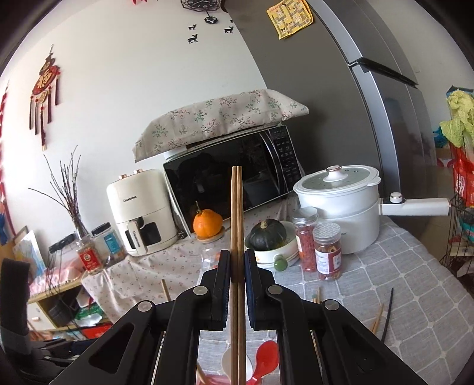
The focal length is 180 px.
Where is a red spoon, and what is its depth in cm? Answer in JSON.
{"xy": [267, 352], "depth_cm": 12.6}
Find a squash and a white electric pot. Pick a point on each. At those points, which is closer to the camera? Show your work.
Squash: at (208, 222), depth ≈ 44.9 cm
White electric pot: at (344, 194), depth ≈ 32.4 cm
Comparison: 32.4 < 44.9
Closer to the camera: white electric pot
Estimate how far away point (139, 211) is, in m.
0.551
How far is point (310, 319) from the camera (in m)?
0.061
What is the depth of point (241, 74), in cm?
80.2
